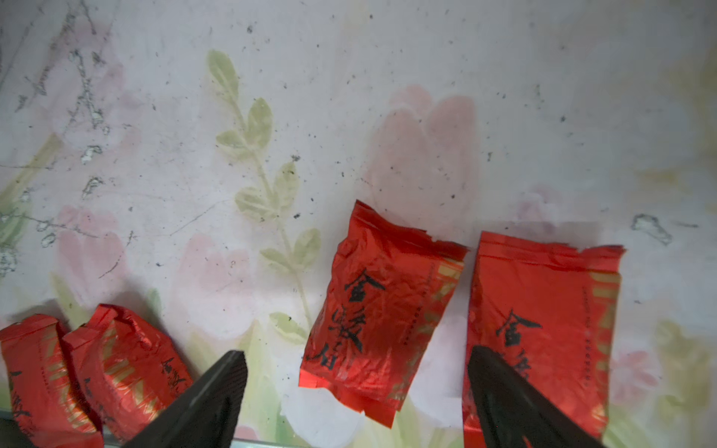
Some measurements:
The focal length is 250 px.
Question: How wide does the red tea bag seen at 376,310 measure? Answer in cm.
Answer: 5.0 cm or so.

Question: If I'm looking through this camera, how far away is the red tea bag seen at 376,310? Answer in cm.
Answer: Roughly 11.0 cm.

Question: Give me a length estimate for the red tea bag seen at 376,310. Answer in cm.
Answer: Roughly 8.7 cm at its longest.

